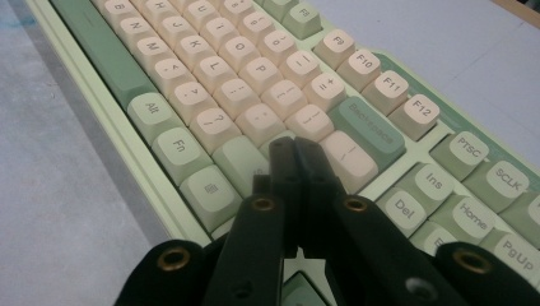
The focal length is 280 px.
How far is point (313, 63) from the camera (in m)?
0.143
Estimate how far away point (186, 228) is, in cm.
10.5
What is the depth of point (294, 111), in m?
0.134
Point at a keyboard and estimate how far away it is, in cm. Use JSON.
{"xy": [213, 77], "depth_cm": 13.5}
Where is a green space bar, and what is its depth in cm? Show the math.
Location: (127, 82)
Endpoints: (87, 57), (116, 36)
Apparent size = √((116 − 87)² + (57 − 36)²) = 36 px
True size ≈ 1.8 cm
Depth = focal length × true size / apparent size = 280 × 1.8 / 36 = 14.0 cm
